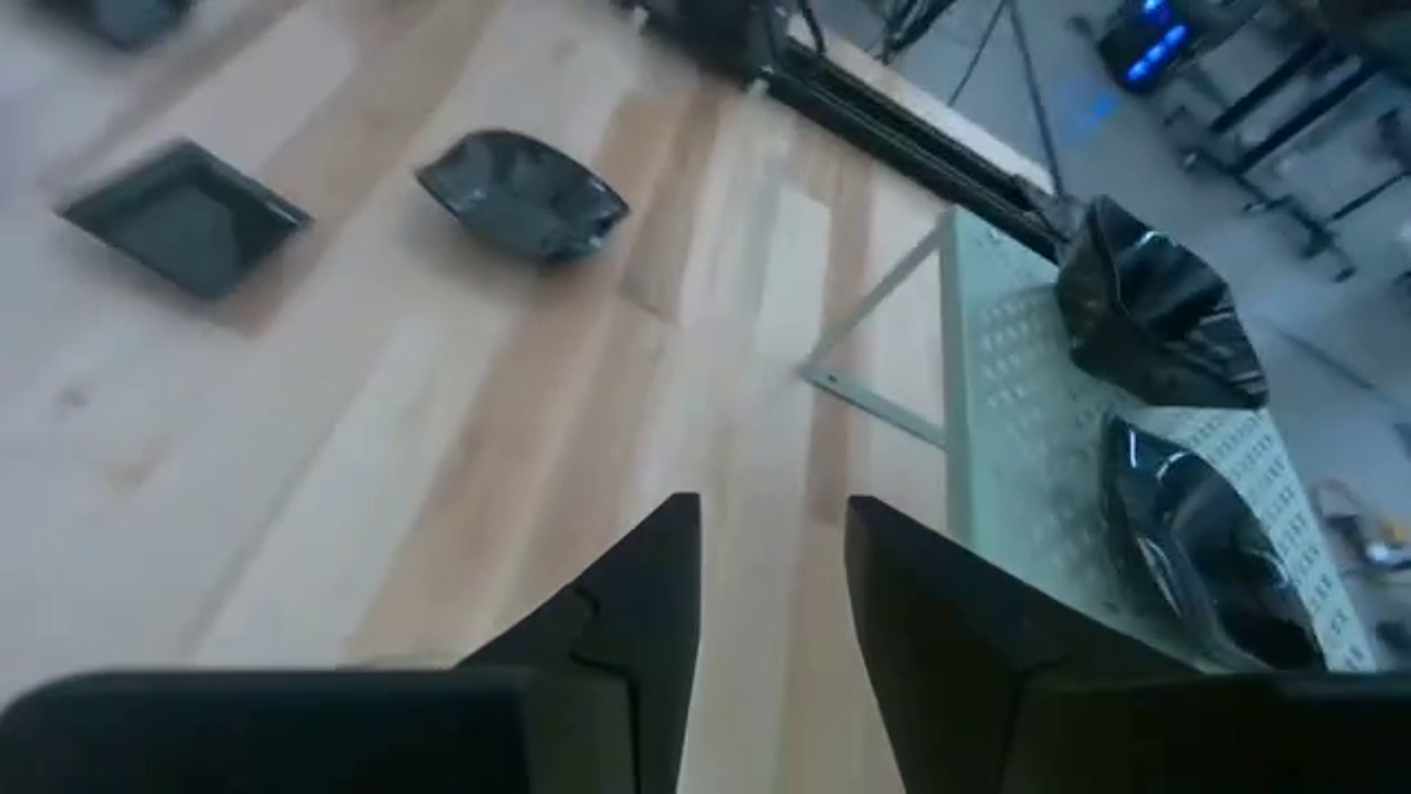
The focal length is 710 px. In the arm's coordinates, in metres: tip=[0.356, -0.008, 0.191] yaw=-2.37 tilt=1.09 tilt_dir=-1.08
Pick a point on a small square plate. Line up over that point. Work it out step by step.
Small square plate: at (188, 217)
Where the gripper would land: (471, 762)
Error right in the image ≈ -0.159 m
Error up in the image ≈ 0.187 m
Image right, in the arm's axes = (cos(yaw), sin(yaw)) = (cos(-2.37), sin(-2.37)) = (-0.717, -0.697)
Image up, in the arm's axes = (-sin(yaw), cos(yaw)) = (0.697, -0.717)
Move = error right × image right + error up × image up = -0.159 × (-0.717, -0.697) + 0.187 × (0.697, -0.717) = (0.244, -0.023) m
Goal = tip + move = (0.356, -0.008) + (0.244, -0.023) = (0.600, -0.031) m
Length of the move = √(0.244² + (-0.023)²) = 0.245 m
Lined up to begin with (within 0.02 m)? 0.245 ≥ 0.02, so no
